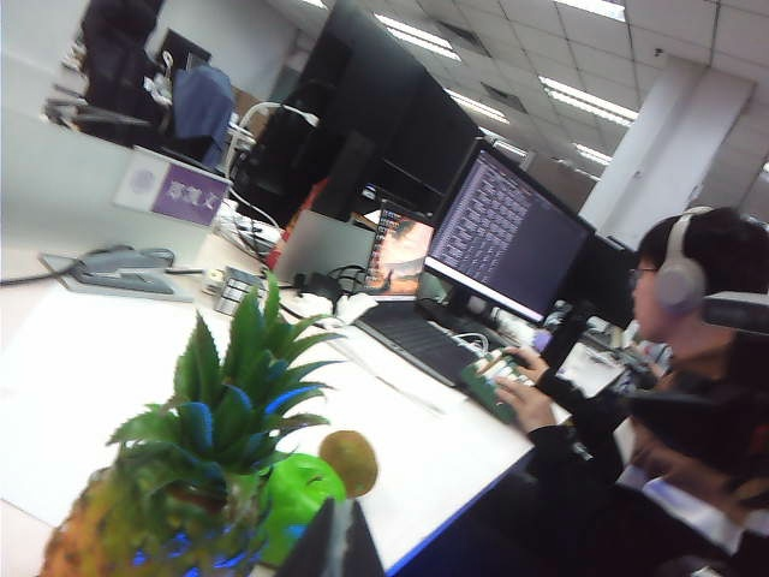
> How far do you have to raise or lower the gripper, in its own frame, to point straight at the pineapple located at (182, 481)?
The gripper should go 0.126 meters down.
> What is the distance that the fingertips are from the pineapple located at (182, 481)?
The gap is 0.195 meters.
